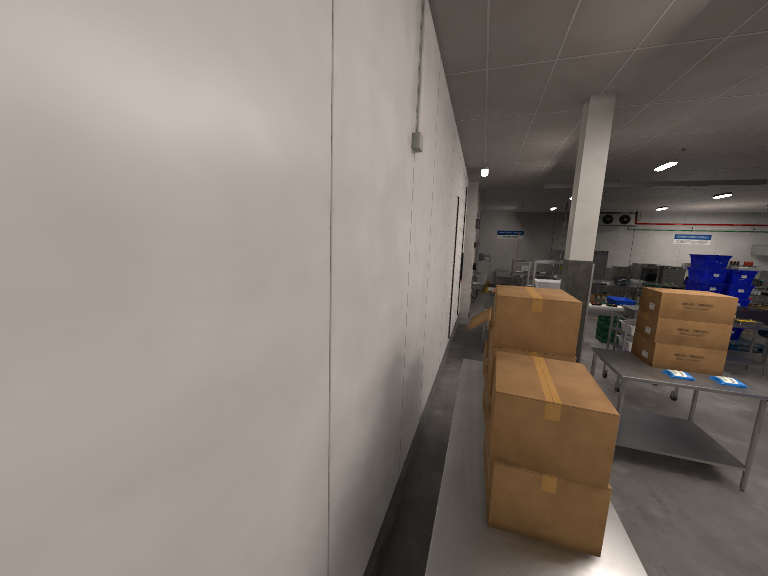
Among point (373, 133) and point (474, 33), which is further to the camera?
point (474, 33)

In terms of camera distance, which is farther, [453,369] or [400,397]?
[453,369]

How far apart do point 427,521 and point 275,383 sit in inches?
83.72

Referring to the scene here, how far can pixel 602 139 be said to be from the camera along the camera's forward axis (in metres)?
3.280

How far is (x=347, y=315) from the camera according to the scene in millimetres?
1211

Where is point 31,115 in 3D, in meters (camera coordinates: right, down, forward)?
(-0.401, -0.196, 0.340)

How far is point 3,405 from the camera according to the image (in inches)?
13.28

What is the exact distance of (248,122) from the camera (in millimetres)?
641

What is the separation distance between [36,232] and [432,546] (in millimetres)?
1430

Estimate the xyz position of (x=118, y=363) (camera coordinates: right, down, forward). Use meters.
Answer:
(-0.395, 0.112, 0.443)

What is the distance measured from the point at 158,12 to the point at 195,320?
0.493m

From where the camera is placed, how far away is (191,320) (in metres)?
0.551

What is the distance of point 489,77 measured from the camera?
2990 millimetres

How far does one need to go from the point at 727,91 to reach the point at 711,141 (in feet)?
6.398

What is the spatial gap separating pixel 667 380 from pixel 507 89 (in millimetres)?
3243

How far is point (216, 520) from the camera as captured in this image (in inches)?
25.44

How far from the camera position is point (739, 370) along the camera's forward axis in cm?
531.2

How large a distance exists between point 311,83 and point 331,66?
0.156 m

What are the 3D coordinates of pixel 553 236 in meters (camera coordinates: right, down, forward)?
(7.914, -2.404, 13.927)

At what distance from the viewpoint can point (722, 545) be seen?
2107 millimetres

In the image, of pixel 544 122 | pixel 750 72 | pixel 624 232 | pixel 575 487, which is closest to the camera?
pixel 575 487

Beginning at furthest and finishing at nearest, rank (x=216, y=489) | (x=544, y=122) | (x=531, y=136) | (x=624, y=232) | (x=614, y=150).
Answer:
(x=624, y=232) → (x=614, y=150) → (x=531, y=136) → (x=544, y=122) → (x=216, y=489)
